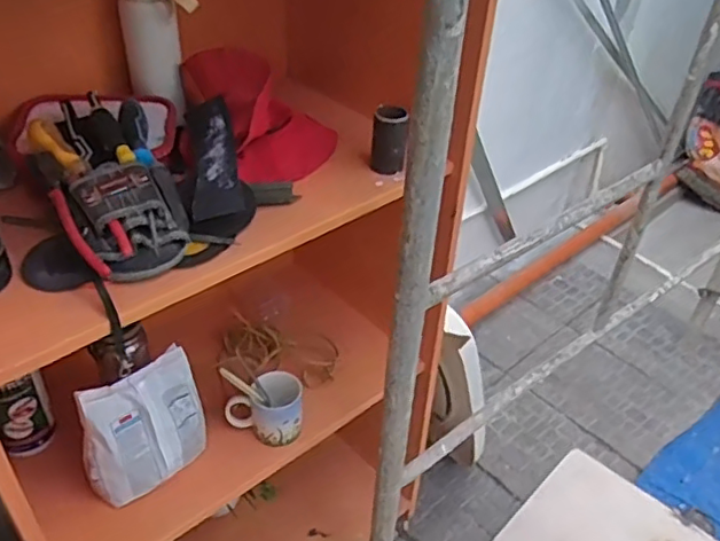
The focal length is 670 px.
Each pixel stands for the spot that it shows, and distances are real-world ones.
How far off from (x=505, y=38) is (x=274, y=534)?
4.589 feet

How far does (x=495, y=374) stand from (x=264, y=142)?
1.182m

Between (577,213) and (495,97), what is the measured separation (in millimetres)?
1087

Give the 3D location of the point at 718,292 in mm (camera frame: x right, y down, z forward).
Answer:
(975, 61, 1835)

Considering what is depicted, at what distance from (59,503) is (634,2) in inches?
80.78

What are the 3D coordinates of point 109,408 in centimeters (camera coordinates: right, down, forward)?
(-33.8, 18.6, 90.9)

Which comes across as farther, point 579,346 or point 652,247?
point 652,247

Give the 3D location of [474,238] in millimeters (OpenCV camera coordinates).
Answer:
(353, -98, 2088)

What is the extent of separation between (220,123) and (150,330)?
0.432 metres

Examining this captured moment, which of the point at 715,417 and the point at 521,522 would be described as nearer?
the point at 521,522

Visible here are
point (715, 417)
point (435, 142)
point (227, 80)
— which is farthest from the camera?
point (715, 417)

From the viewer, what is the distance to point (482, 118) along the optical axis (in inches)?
83.05

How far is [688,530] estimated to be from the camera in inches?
60.85

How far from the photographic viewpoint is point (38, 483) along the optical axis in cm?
102.9

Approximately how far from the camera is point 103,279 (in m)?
0.712

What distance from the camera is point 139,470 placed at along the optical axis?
0.972m

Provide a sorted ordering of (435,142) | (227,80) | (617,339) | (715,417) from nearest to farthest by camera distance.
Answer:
(435,142) < (227,80) < (715,417) < (617,339)

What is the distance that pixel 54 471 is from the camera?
105.1 cm

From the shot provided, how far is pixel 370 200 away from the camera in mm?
898

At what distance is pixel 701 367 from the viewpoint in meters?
1.971

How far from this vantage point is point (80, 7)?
0.894 m

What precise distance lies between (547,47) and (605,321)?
910 millimetres
